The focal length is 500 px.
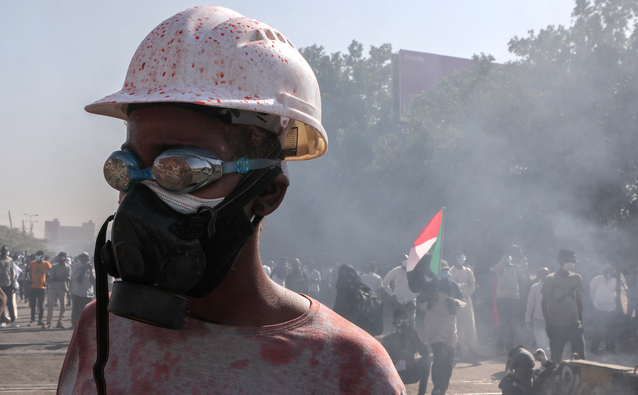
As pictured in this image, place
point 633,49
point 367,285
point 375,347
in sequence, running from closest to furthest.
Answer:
1. point 375,347
2. point 367,285
3. point 633,49

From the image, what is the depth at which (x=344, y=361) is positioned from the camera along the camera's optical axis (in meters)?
1.26

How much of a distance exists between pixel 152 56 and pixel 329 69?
36966mm

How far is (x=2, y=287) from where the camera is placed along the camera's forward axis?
1131 centimetres

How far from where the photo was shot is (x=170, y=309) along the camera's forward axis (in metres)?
1.14

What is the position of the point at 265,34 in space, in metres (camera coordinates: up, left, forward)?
(0.45, 0.15, 1.37)

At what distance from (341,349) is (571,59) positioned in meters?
16.8

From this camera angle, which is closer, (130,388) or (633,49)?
(130,388)

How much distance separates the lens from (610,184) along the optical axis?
552 inches

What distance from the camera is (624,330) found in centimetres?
1149

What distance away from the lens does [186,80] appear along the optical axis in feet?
4.03

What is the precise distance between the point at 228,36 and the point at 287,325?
0.76 metres

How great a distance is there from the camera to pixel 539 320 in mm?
8430

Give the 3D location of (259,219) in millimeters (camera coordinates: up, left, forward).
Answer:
(-61, 161, 1355)

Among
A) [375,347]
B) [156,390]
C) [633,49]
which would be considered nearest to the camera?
[156,390]

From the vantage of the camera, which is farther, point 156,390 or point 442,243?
point 442,243

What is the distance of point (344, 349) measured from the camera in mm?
1284

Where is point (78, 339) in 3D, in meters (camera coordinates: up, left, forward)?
(-0.37, 0.63, 1.31)

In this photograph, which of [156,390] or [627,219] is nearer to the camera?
[156,390]

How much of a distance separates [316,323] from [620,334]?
1253 centimetres

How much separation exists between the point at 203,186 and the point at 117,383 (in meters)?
0.50

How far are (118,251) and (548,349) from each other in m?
9.15

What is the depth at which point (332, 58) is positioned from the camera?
37719mm
